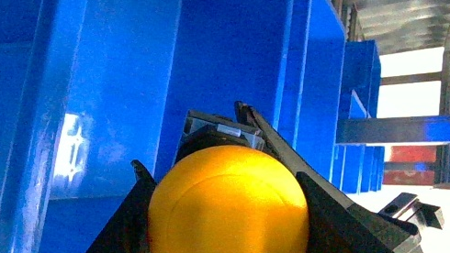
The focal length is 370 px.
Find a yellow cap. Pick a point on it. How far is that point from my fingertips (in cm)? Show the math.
Where the fingertips would meet: at (213, 184), depth ≈ 10.2 cm
Yellow cap: at (230, 213), depth ≈ 8.0 cm
Ahead = object depth - fingertip depth = 8.0 - 10.2 = -2.2 cm
Right of the fingertips ≈ 0.2 cm
Down from the fingertips ≈ 0.2 cm
Distance = sqrt(ahead^2 + right^2 + down^2) = sqrt((-2.2)^2 + 0.2^2 + 0.2^2) = 2.2 cm
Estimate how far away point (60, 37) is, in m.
0.16
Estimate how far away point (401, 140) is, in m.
0.88
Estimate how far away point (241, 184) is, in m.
0.08
